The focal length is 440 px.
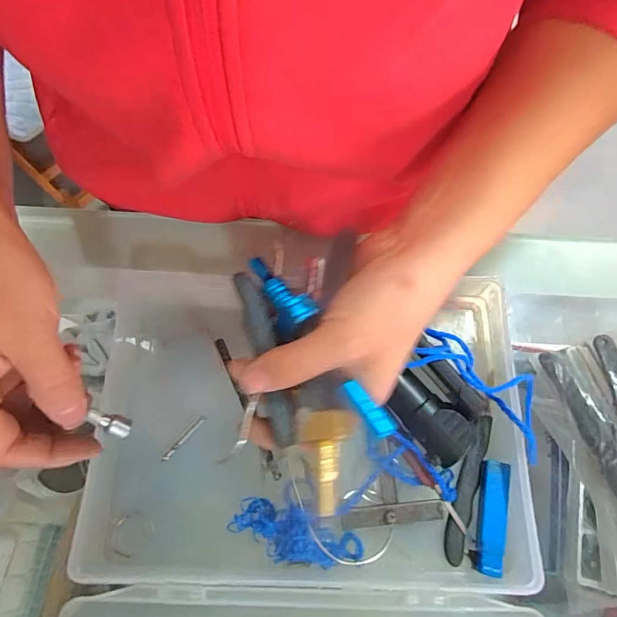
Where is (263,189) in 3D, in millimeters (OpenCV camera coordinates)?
(-28, -76, 285)

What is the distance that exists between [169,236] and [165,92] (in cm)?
18.0

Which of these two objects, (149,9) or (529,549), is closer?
(149,9)

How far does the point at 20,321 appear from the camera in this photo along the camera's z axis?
7.55 inches

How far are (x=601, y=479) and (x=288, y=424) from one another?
191mm

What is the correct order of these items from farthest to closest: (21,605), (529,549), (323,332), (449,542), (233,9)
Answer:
1. (21,605)
2. (449,542)
3. (529,549)
4. (323,332)
5. (233,9)

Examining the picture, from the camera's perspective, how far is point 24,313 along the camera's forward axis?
0.19 metres

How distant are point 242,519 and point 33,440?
119mm

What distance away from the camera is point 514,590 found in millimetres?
226

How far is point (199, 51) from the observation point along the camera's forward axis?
156 millimetres

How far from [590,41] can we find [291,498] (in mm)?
282

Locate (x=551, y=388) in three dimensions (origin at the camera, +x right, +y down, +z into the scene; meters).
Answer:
(0.152, 0.050, 0.265)

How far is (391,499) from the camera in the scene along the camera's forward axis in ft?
0.84

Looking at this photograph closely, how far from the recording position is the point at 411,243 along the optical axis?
196 mm

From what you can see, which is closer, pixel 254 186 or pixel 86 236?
pixel 254 186

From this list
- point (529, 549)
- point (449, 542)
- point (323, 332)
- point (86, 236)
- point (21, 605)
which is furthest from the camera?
point (21, 605)

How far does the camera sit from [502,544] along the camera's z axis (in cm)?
23.8

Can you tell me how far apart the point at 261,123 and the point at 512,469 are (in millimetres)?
227

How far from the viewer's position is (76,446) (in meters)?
0.22

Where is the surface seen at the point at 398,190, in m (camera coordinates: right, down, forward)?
(0.058, -0.074, 0.274)

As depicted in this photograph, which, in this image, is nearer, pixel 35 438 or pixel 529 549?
pixel 35 438

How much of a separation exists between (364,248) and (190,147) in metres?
0.09

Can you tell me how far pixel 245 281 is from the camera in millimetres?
222
